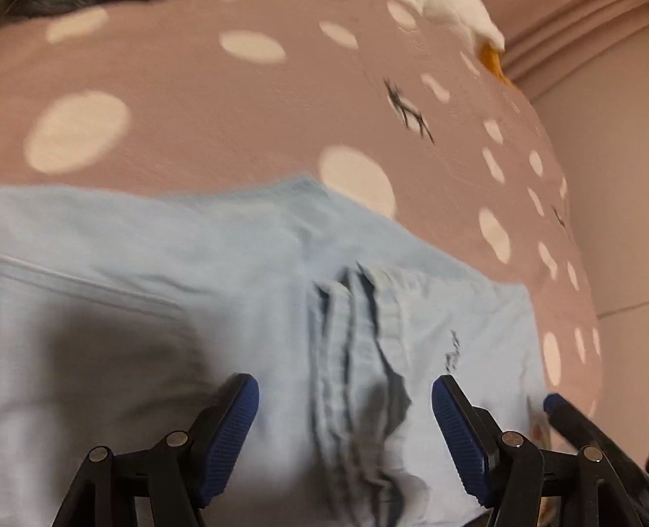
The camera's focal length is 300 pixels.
Depth comparison of the spot at (318,380) and the spot at (410,106): the farther is the spot at (410,106).
Relative to the camera, the spot at (455,102) is deeper than the spot at (492,313) by 26.1cm.
Of the spot at (312,362) and the spot at (308,181), the one in front from the camera's view is the spot at (312,362).
